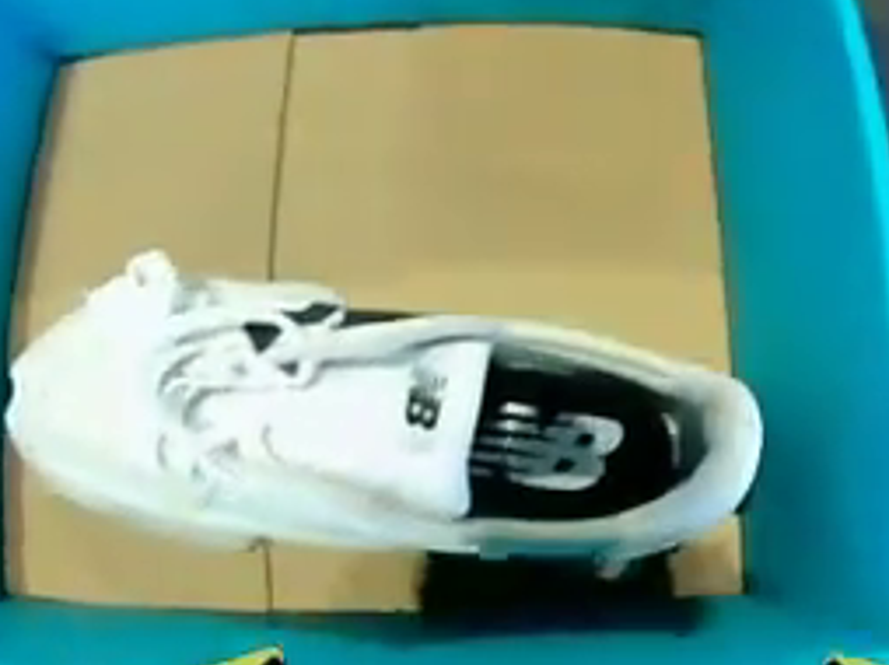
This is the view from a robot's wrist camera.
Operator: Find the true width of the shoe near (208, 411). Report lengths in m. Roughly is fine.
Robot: It's about 0.07 m across.
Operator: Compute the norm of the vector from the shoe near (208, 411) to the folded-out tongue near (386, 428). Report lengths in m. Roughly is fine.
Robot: Around 0.06 m.
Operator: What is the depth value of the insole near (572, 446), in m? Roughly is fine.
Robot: 0.27 m, roughly.
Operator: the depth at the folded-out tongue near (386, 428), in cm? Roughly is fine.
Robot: It's about 21 cm away.
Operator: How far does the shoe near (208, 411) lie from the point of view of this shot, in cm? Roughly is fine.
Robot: Close to 22 cm.
